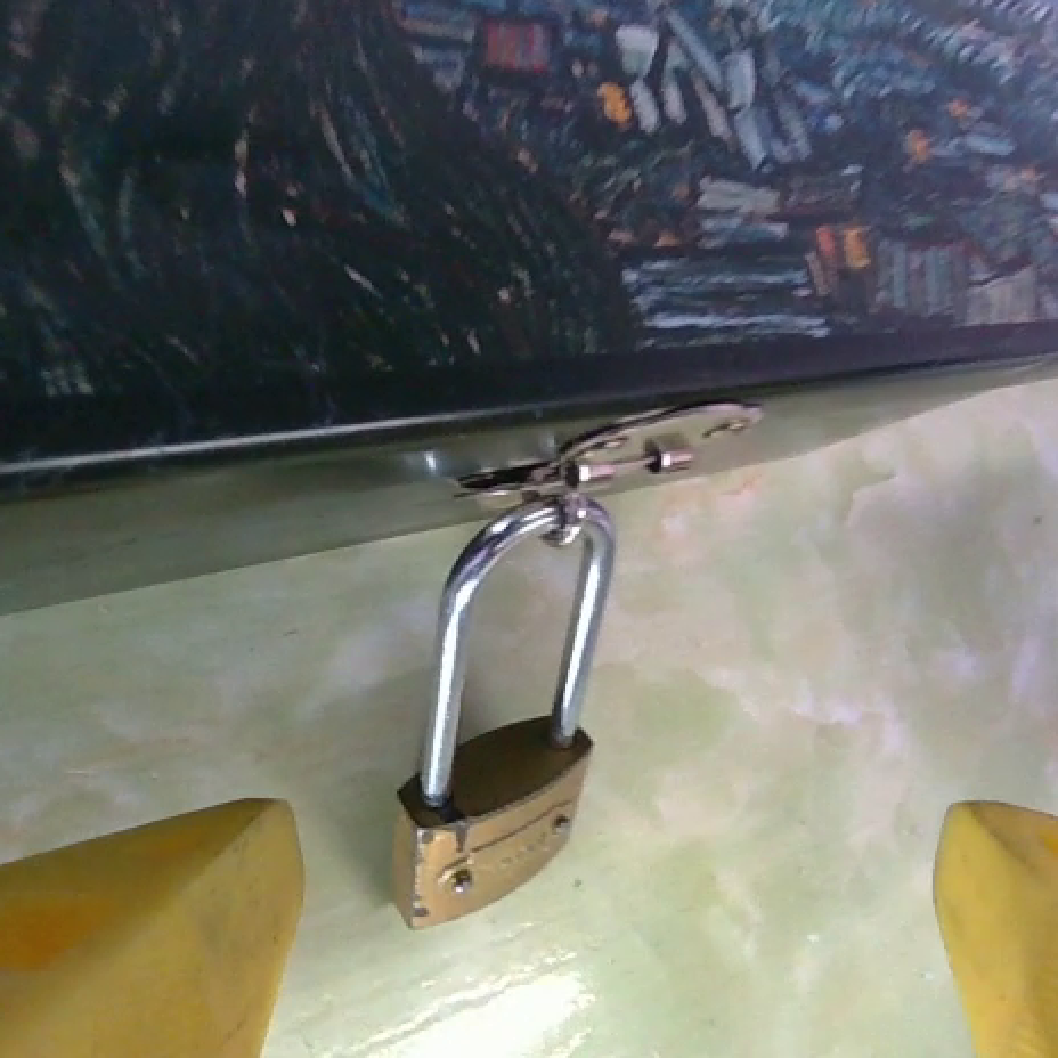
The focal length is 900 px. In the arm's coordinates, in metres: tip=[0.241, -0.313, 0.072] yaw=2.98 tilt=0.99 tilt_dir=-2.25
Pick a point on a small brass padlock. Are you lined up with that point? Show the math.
Small brass padlock: at (493, 819)
Spot straight below the gripper: (462, 787)
Error right in the image: about 0.005 m
Error up in the image: about -0.004 m
Image right, in the arm's axes = (cos(yaw), sin(yaw)) = (cos(2.98), sin(2.98)) = (-0.987, 0.161)
Image up, in the arm's axes = (-sin(yaw), cos(yaw)) = (-0.161, -0.987)
Move = error right * image right + error up * image up = 0.005 * (-0.987, 0.161) + (-0.004) * (-0.161, -0.987) = (-0.004, 0.005) m
Target = tip + move = (0.241, -0.313) + (-0.004, 0.005) = (0.237, -0.308) m
Distance to move = sqrt((-0.004)^2 + 0.005^2) = 0.006 m
Lined up (within 0.02 m)? 0.006 < 0.02, so yes
